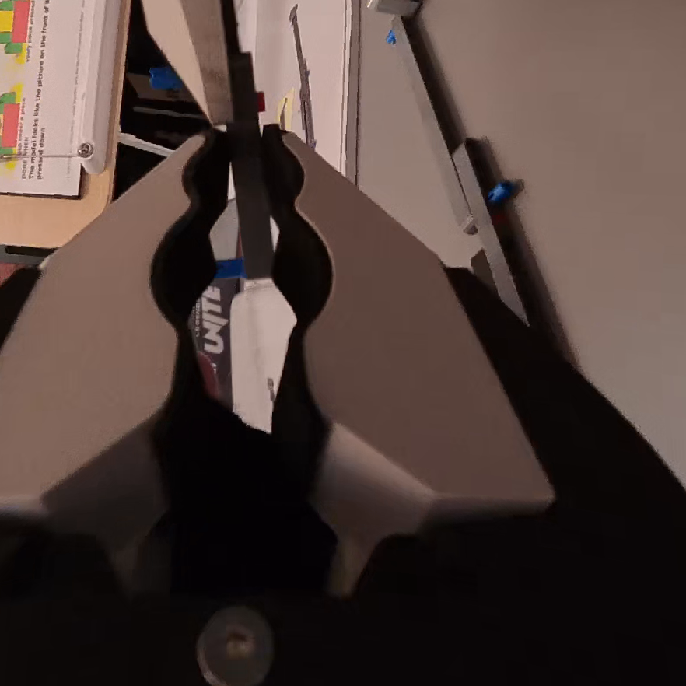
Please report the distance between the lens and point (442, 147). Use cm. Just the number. 23.1
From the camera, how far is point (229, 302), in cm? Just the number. 51.2
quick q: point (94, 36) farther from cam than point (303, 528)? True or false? true
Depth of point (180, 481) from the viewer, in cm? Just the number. 7.5
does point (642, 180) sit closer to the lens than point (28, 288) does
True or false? false
